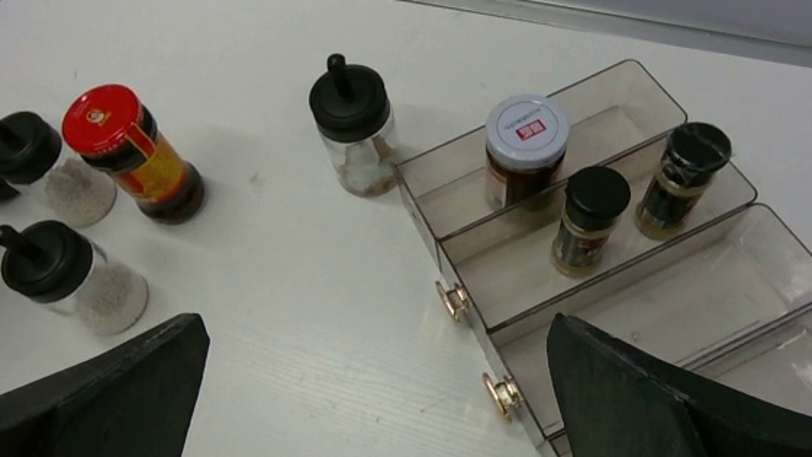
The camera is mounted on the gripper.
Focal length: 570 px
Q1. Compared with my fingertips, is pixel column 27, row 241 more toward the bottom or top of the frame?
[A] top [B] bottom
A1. A

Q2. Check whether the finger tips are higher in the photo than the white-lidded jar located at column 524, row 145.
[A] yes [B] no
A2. B

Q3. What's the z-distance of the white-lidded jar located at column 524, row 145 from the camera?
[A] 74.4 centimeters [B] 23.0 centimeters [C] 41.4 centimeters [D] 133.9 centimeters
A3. C

